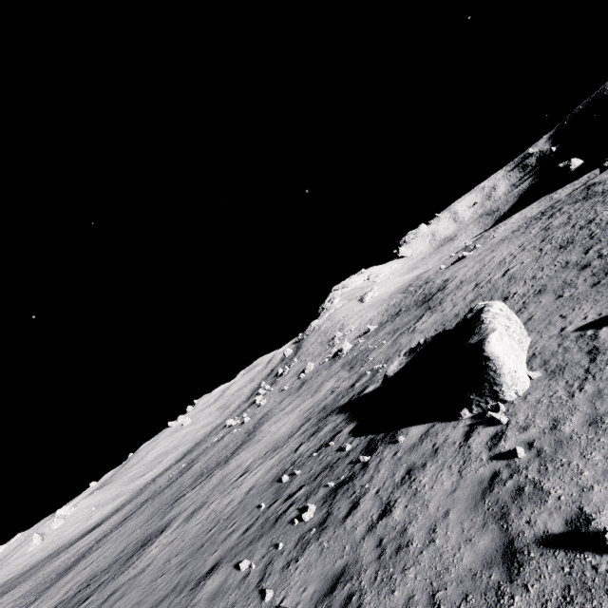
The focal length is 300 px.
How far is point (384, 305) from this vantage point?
69562mm

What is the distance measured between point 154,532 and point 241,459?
7.50 metres

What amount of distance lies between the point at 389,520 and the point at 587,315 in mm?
9833

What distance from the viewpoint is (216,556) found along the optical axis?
12086 millimetres

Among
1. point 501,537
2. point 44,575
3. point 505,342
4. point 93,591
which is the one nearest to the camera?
point 501,537

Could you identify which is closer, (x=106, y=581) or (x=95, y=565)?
(x=106, y=581)

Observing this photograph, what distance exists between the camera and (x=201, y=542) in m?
14.3

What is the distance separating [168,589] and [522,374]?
1533cm

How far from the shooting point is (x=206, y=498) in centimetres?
2136

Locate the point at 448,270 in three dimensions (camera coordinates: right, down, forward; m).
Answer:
(26.82, -6.24, 56.28)

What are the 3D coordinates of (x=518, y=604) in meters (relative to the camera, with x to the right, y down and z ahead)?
(3.07, 4.31, 4.36)

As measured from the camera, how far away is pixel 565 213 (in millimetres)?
31141

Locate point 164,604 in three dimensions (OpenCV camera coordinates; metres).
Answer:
(-5.08, 10.97, 11.09)

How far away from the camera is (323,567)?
762 centimetres

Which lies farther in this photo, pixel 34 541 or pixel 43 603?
pixel 34 541

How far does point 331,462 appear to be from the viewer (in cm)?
1347

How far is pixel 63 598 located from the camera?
2095cm

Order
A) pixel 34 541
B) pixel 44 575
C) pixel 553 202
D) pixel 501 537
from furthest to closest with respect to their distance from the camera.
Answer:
1. pixel 34 541
2. pixel 553 202
3. pixel 44 575
4. pixel 501 537

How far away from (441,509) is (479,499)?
897 millimetres

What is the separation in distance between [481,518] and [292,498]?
8.57 metres

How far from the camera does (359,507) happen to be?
8.95 m

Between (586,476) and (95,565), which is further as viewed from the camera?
(95,565)

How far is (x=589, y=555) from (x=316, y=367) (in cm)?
5081
